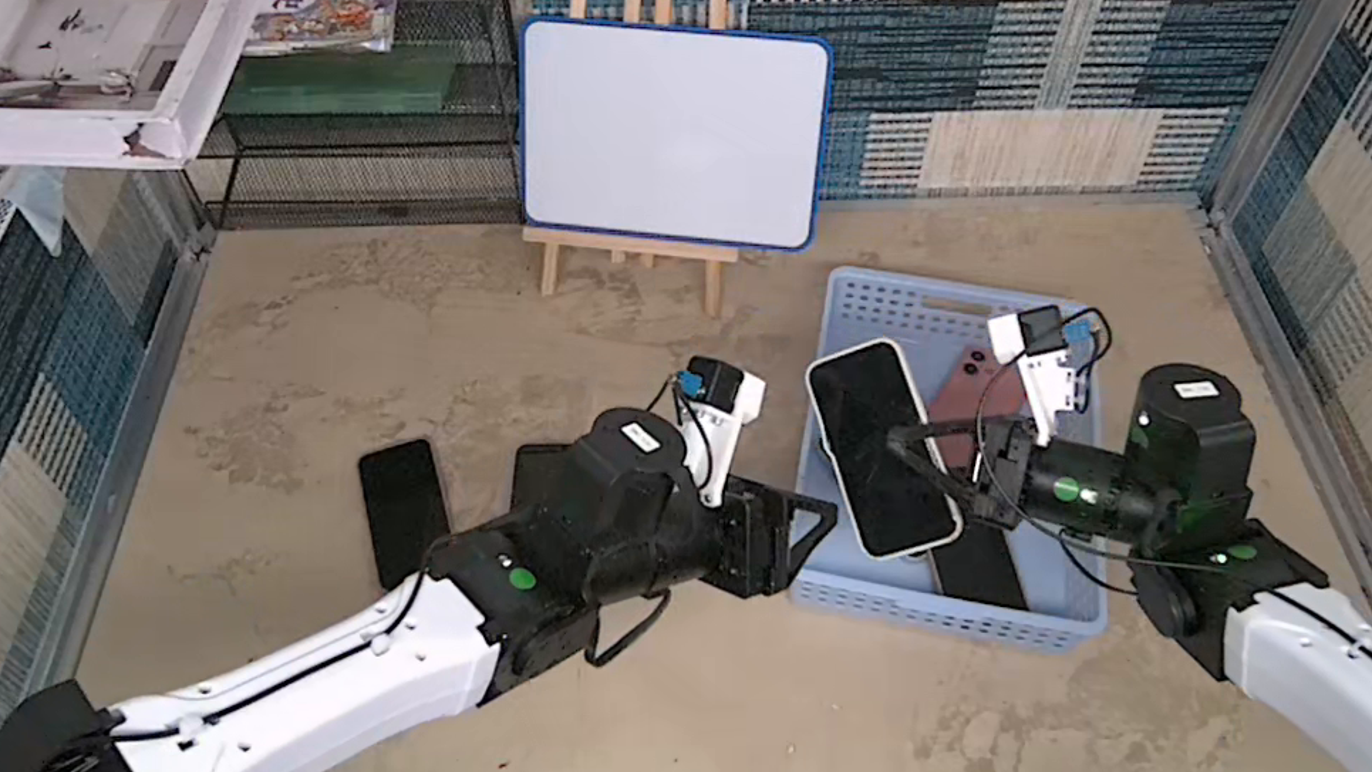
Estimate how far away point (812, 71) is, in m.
1.00
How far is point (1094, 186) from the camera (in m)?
1.26
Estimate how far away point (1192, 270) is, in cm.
119.0
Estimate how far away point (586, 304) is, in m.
1.15
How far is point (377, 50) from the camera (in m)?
0.84
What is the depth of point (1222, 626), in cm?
60.1
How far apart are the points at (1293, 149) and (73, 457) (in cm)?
126.7
